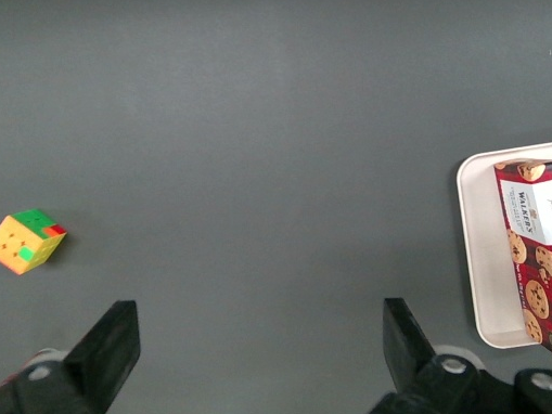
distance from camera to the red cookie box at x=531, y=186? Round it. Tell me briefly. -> Estimated at 48 cm.
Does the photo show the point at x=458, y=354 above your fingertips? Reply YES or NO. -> NO.
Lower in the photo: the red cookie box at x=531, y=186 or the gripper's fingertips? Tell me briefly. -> The gripper's fingertips are lower in the photo.
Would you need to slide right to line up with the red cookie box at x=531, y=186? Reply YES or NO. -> YES
